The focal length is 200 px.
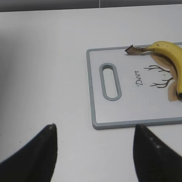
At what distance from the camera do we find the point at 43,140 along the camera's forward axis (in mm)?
95

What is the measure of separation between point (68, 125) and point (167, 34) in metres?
0.380

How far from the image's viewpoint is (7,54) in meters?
0.517

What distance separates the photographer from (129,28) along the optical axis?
0.575 m

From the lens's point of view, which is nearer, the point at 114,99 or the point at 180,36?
the point at 114,99

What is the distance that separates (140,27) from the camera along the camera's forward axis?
22.74 inches

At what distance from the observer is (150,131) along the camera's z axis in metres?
0.109

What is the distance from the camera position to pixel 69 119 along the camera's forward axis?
39.1 centimetres

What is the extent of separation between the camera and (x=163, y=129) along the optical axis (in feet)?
1.234

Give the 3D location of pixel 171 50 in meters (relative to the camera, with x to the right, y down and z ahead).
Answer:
(0.187, -0.093, 0.463)

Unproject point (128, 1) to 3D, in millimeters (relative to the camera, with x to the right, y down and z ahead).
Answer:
(128, -304, 674)

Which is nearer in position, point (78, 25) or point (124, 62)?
point (124, 62)

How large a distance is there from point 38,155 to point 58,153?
28.1cm

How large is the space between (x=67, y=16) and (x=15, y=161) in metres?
0.610

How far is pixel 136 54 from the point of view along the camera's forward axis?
19.59 inches

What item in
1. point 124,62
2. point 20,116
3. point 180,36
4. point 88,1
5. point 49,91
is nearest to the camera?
point 20,116

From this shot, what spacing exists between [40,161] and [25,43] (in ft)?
1.673
